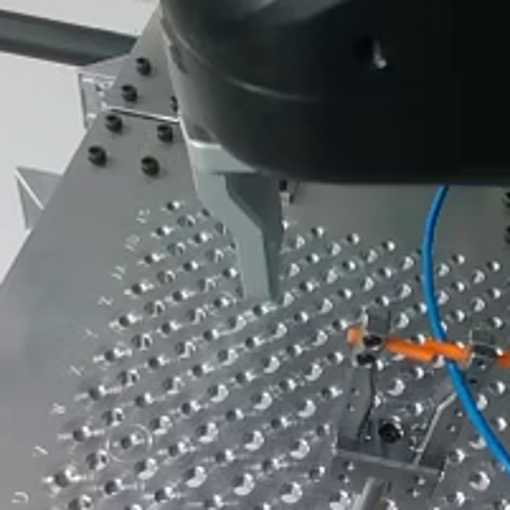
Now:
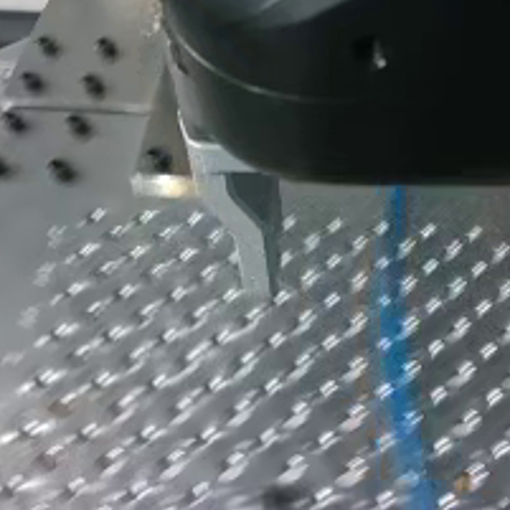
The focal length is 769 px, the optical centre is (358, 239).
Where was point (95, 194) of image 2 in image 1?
[175, 188]
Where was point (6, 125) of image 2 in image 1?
[109, 125]
